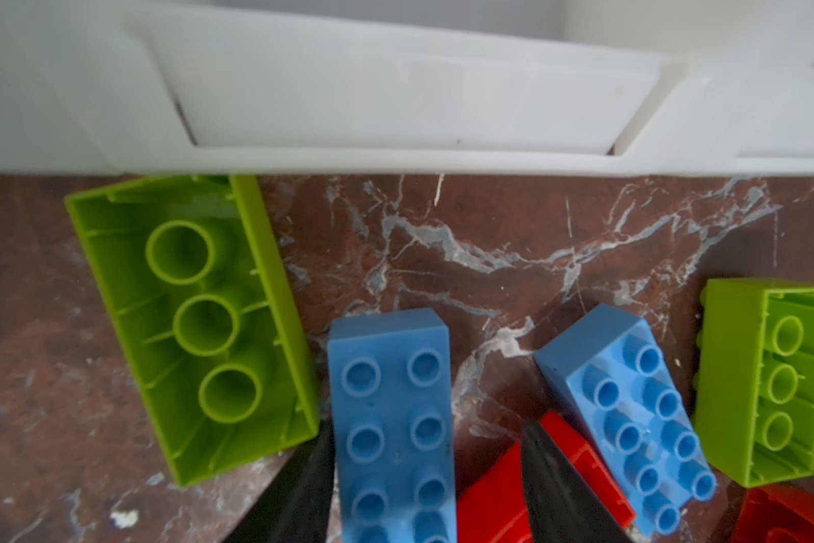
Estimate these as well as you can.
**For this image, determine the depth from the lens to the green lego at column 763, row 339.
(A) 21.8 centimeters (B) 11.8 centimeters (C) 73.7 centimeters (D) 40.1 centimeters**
(B) 11.8 centimeters

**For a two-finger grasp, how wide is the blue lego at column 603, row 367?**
3.0 centimeters

